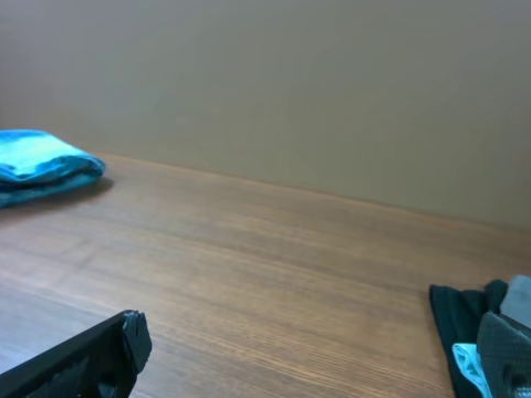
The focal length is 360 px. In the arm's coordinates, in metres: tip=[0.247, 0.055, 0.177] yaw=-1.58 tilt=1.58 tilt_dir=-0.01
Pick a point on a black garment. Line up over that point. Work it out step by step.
Black garment: pixel (458, 307)
Going straight down, the gripper lands: below the image
Offset right in the image: about 0.165 m
Offset up in the image: about 0.222 m
Image right, in the arm's axes = (cos(yaw), sin(yaw)) = (cos(-1.58), sin(-1.58)) = (-0.009, -1.000)
Image up, in the arm's axes = (-sin(yaw), cos(yaw)) = (1.000, -0.009)
Move = offset right * image right + offset up * image up = 0.165 * (-0.009, -1.000) + 0.222 * (1.000, -0.009) = (0.221, -0.167) m
New position = tip + move = (0.247, 0.055) + (0.221, -0.167) = (0.468, -0.112) m
Length of the move = sqrt(0.221^2 + (-0.167)^2) = 0.277 m
Lined up before the move (within 0.02 m)? 0.277 >= 0.02, so no
